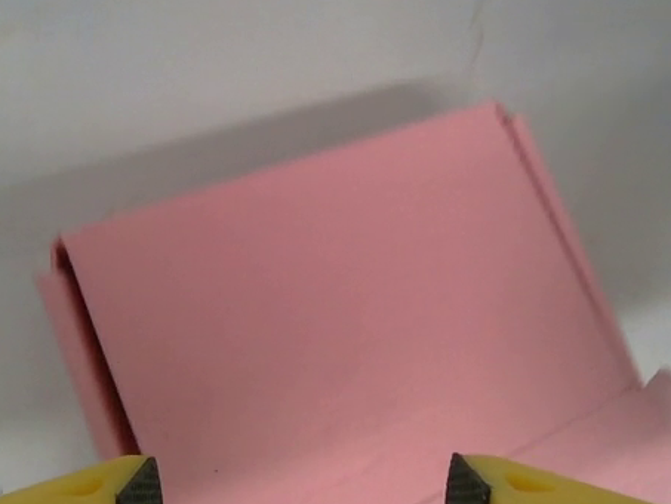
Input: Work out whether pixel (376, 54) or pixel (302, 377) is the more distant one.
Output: Pixel (376, 54)
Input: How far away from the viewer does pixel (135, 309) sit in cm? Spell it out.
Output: Fifteen centimetres
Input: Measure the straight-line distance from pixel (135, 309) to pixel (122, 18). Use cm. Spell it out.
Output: Twelve centimetres
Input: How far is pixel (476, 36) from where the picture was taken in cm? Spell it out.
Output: Twenty-five centimetres
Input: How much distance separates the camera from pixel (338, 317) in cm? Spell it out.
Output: Sixteen centimetres
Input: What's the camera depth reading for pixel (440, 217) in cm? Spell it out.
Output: Eighteen centimetres
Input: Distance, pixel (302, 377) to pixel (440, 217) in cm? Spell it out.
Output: Six centimetres
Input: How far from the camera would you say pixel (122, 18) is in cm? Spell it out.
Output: Twenty-one centimetres
